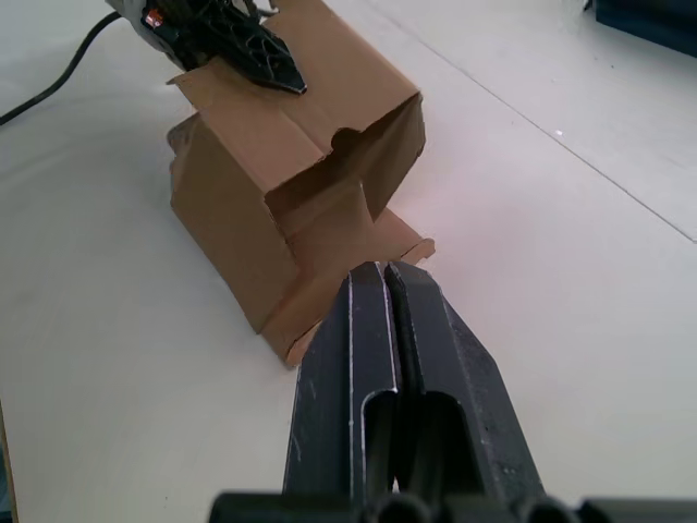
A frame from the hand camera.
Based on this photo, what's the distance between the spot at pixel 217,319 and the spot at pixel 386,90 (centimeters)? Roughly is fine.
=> About 15cm
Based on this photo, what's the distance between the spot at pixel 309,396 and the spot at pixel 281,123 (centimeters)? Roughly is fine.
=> About 16cm
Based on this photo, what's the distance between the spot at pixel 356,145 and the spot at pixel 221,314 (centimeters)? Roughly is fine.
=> About 12cm
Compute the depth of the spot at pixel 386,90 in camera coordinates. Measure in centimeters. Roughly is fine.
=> About 21cm
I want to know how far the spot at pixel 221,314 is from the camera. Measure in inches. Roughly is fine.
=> About 9in
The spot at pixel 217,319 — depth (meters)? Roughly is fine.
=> About 0.23m
